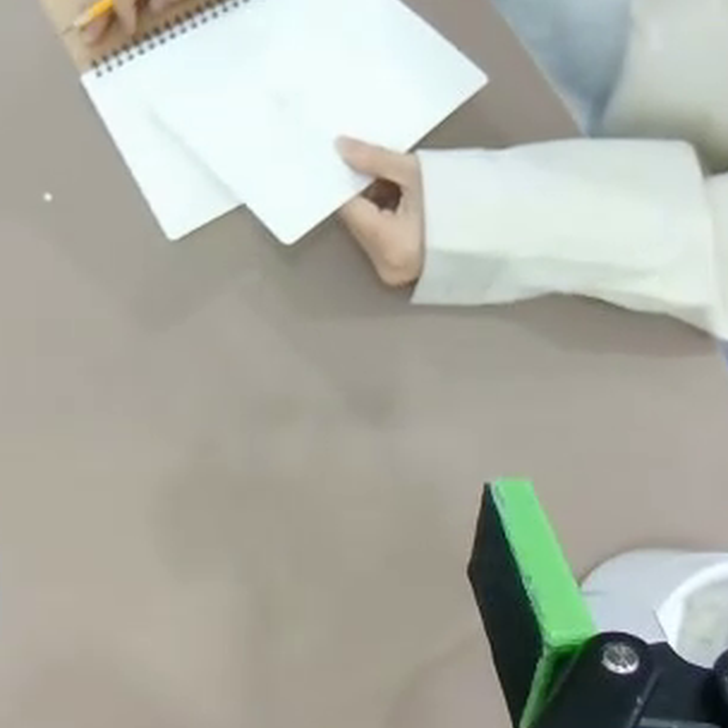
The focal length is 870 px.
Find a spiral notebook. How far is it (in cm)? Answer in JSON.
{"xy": [226, 106], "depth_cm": 58.0}
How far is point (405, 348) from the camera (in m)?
0.544
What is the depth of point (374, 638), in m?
0.505
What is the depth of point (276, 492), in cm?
52.5
